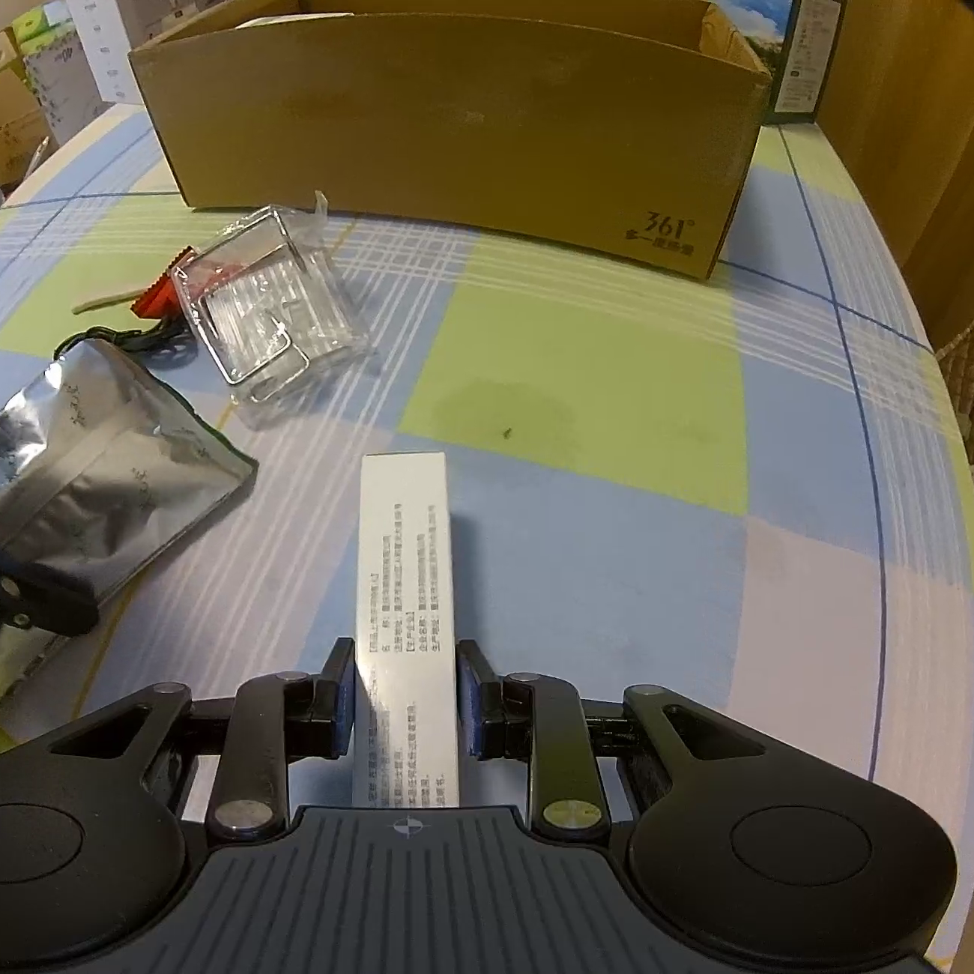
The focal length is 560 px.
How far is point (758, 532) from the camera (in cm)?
19.1
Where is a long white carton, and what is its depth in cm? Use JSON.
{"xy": [409, 585], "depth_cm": 12.8}
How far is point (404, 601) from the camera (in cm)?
12.6
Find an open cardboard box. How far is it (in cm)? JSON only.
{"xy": [454, 113], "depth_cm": 21.7}
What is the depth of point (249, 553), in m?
0.203
